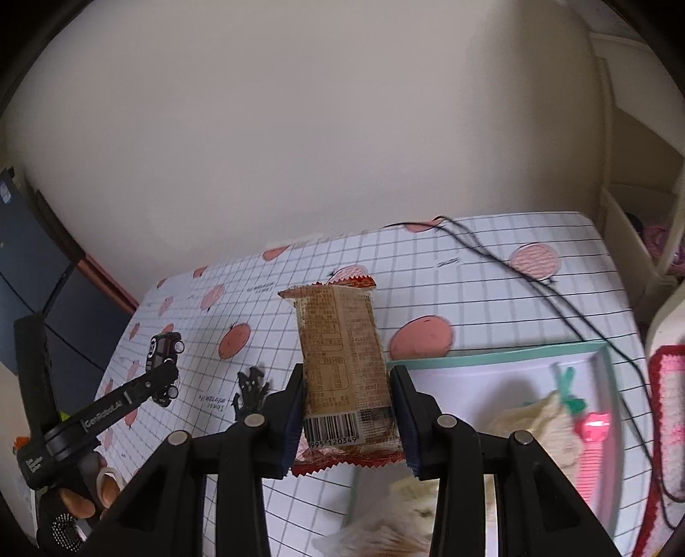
* **the spot at pixel 549,351 depth estimate:** 18 cm.
* **the spot at pixel 196,409 depth estimate:** 33 cm.
* **the spot at pixel 553,204 depth estimate:** 33 cm.
* **the spot at pixel 504,223 depth estimate:** 31 cm.
